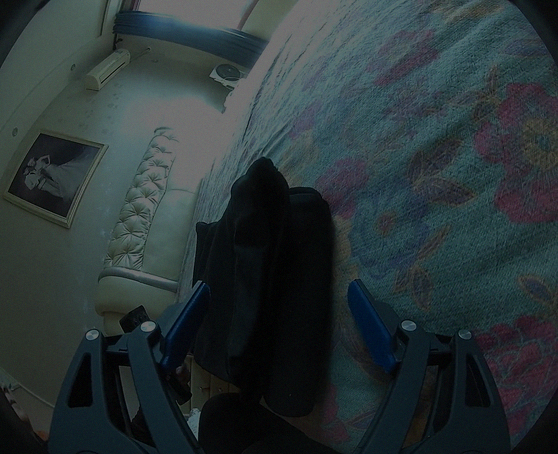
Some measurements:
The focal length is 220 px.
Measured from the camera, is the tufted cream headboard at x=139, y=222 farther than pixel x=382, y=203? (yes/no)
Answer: yes
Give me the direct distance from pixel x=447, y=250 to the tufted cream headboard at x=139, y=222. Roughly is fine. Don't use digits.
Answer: one hundred fifty-nine centimetres
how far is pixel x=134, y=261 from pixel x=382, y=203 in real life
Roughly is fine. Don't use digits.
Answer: one hundred forty-six centimetres
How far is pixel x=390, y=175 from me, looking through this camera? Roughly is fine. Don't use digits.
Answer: thirteen centimetres
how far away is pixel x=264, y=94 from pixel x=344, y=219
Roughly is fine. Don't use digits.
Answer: fifty-seven centimetres
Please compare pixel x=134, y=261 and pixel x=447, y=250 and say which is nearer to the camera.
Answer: pixel x=447, y=250
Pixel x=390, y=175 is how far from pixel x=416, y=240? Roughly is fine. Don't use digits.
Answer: five centimetres
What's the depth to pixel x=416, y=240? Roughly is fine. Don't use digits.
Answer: ten centimetres
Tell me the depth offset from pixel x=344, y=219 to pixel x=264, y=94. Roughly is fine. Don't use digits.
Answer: forty-one centimetres
